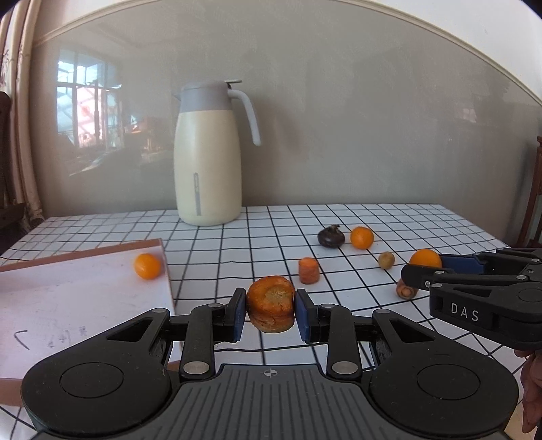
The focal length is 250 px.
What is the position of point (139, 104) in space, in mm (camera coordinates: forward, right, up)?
(488, -312, 307)

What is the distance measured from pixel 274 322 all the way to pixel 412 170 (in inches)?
26.75

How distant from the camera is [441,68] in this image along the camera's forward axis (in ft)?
1.651

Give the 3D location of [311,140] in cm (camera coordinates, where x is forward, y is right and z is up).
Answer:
(57.1, 9.8, 22.2)

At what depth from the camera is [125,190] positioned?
0.565 metres

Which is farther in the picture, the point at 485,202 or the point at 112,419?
the point at 485,202

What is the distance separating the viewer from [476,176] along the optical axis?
25.97 inches

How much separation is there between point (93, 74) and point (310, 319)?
2.361 feet

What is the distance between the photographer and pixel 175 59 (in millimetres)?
455

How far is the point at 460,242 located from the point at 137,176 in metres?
0.754

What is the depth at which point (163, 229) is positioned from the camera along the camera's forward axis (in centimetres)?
46.1

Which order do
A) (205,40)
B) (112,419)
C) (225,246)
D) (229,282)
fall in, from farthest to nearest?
(205,40) > (225,246) > (229,282) > (112,419)

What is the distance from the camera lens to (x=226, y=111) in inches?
16.51

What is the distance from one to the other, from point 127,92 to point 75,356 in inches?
24.81

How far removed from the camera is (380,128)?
572mm

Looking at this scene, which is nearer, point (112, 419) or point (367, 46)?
point (112, 419)

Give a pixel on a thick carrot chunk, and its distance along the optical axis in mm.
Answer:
[270, 305], 130 mm

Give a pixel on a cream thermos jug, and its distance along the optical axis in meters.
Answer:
[207,156], 0.426 meters

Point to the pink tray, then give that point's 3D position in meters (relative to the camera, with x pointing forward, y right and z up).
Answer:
(68,305), at (0.237, -0.258, -0.091)

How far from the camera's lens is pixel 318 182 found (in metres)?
0.615
